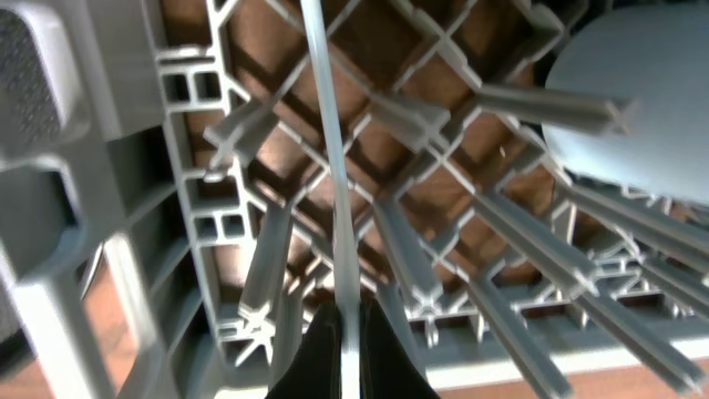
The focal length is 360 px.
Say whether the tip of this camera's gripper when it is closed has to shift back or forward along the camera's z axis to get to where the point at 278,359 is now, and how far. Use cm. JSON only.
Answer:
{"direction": "forward", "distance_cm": 6.4}

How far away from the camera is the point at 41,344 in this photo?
0.097 m

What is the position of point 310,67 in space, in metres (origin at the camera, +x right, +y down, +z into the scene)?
(-0.019, -0.061, 0.168)

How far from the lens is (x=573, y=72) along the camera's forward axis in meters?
0.146

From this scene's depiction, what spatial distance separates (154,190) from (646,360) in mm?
224

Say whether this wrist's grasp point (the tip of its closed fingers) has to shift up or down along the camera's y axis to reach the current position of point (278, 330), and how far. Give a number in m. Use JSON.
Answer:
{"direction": "down", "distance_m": 0.030}

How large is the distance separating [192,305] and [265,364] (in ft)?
0.197

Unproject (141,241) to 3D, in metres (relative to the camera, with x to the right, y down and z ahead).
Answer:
(-0.087, 0.018, 0.148)

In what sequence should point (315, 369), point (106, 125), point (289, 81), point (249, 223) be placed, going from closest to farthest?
point (315, 369) < point (106, 125) < point (289, 81) < point (249, 223)

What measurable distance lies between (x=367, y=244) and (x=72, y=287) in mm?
136

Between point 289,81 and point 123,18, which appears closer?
point 123,18

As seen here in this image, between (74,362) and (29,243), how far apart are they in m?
0.037

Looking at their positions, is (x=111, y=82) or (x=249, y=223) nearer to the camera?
(x=111, y=82)

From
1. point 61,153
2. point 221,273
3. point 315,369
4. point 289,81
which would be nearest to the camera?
point 315,369

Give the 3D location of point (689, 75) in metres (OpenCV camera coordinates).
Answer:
(0.101, -0.036, 0.107)

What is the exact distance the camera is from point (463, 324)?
0.230 m

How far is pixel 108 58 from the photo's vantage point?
0.121 meters

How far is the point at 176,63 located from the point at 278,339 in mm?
133

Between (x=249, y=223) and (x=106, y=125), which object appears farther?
(x=249, y=223)

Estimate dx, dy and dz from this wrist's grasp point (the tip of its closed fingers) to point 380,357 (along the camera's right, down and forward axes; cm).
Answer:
(0.5, -0.6, -3.1)

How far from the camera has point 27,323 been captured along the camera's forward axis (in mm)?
94

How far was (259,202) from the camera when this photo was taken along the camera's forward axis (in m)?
0.177

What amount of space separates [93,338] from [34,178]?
0.163 feet

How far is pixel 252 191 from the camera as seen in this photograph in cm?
17.7

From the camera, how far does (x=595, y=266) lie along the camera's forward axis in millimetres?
115

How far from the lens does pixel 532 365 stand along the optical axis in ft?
0.483

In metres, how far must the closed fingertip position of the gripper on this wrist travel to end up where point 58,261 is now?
0.082
